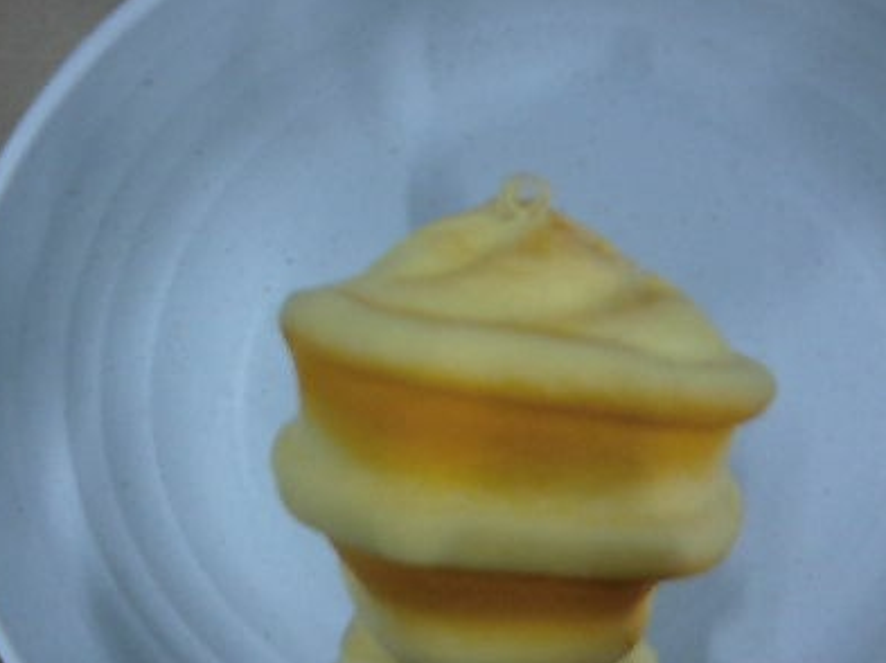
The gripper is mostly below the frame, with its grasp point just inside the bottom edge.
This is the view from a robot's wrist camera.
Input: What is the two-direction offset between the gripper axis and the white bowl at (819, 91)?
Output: Right 52 millimeters / up 84 millimeters
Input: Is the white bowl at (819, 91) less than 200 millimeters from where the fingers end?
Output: Yes
